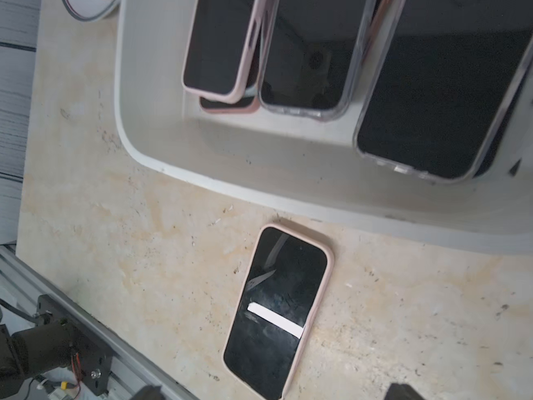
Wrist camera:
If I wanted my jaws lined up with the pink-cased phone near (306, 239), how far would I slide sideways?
right 24 mm
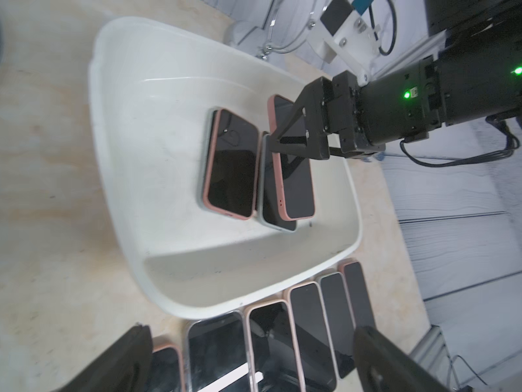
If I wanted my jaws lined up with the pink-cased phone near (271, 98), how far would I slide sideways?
right 34 mm
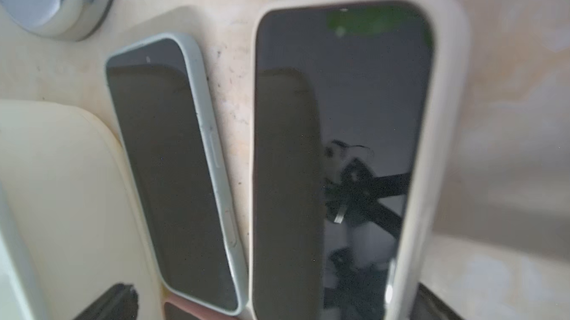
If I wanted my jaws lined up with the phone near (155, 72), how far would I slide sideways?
left 61 mm
